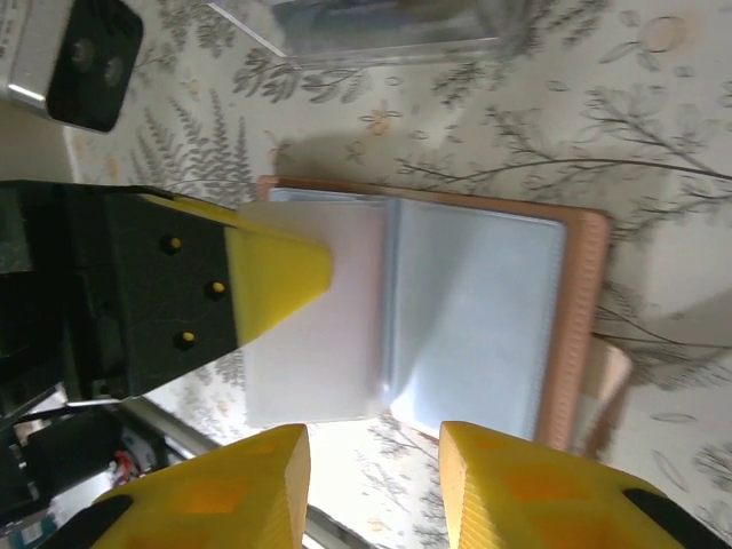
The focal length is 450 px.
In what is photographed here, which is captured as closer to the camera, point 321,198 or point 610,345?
point 610,345

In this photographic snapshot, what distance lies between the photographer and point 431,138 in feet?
0.547

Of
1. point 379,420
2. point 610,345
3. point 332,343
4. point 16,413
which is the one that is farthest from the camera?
point 379,420

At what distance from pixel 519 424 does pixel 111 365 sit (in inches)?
5.49

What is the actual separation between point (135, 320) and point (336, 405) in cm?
9.3

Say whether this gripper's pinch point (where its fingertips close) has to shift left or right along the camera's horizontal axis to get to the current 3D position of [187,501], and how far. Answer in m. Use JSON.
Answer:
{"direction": "left", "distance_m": 0.029}

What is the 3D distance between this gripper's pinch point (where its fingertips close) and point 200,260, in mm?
74

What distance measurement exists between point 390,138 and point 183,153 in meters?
0.151

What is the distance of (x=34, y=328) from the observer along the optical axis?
0.121 meters

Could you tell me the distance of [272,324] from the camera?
136 millimetres

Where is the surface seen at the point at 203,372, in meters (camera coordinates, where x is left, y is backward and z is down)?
(0.118, -0.315, 0.070)

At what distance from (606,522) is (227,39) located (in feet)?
0.802

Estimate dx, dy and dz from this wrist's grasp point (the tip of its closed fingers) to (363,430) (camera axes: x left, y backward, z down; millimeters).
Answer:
(4, -133, 44)

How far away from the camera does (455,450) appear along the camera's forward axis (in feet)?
0.253

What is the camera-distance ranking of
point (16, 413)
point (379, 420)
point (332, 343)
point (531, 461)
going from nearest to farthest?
point (531, 461) → point (16, 413) → point (332, 343) → point (379, 420)

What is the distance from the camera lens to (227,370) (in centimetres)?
29.4

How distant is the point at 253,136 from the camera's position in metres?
0.226

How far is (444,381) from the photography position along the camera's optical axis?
175 millimetres

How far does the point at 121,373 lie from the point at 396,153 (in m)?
0.124

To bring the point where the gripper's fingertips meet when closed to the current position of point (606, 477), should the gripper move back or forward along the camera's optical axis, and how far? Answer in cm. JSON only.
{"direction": "back", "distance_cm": 2.8}

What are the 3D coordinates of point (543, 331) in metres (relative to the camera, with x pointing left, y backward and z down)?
(-0.059, -0.150, 0.019)

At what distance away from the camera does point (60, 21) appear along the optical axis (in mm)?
120

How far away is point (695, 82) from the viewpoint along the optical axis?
0.117m

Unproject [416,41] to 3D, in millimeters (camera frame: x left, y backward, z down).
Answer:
(-17, -158, -83)

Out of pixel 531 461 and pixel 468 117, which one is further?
pixel 468 117

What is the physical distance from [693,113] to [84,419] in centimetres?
50.1
